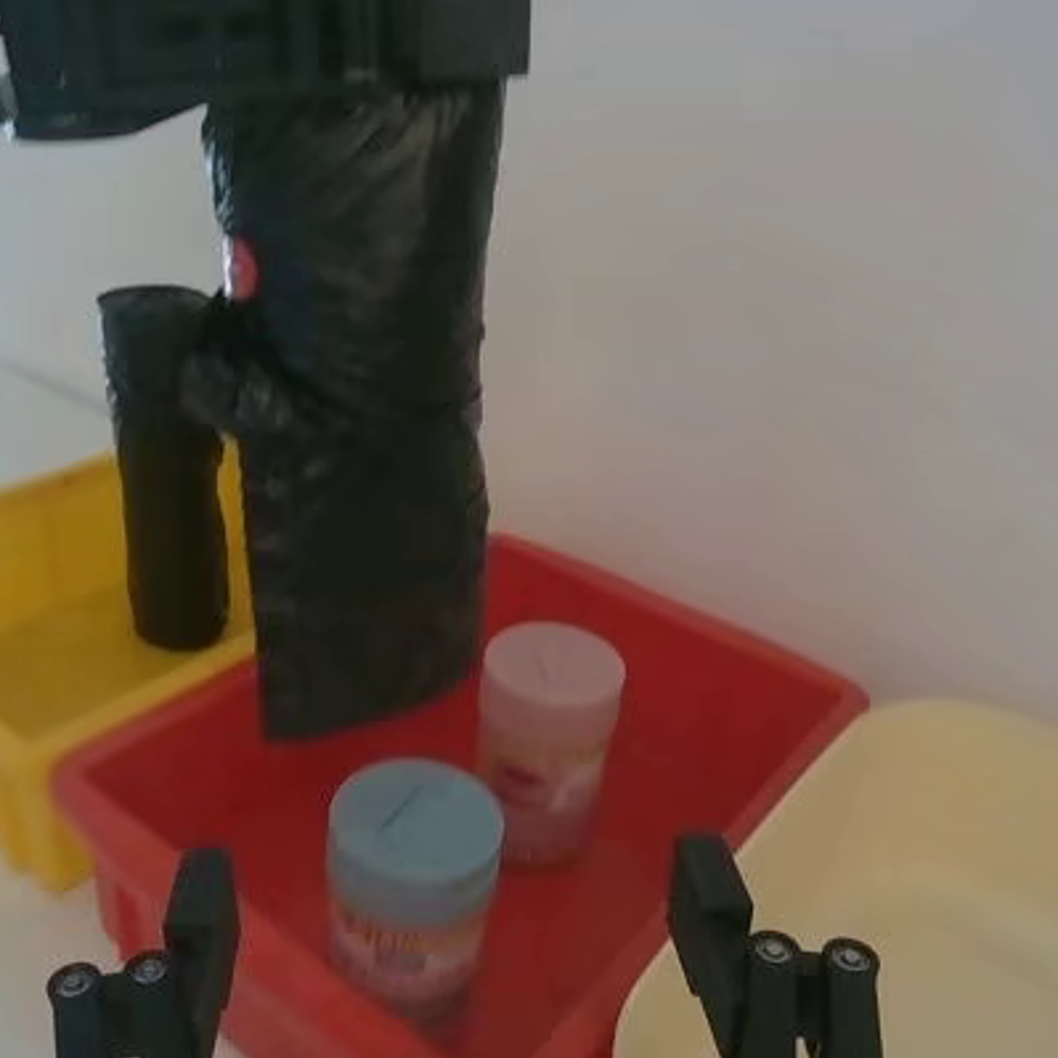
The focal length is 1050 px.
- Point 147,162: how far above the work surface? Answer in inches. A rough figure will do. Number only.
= 7
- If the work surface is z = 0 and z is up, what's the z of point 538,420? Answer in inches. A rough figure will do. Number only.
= 4
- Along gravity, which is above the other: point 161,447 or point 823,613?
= point 161,447
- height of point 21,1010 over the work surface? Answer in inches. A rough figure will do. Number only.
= 0
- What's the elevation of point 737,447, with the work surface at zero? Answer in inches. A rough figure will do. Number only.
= 5
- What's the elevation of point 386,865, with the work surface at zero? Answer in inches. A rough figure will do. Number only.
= 3
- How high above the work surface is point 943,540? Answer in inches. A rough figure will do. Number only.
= 4
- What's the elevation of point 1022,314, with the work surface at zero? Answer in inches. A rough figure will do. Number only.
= 8
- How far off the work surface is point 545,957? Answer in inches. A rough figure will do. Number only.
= 0
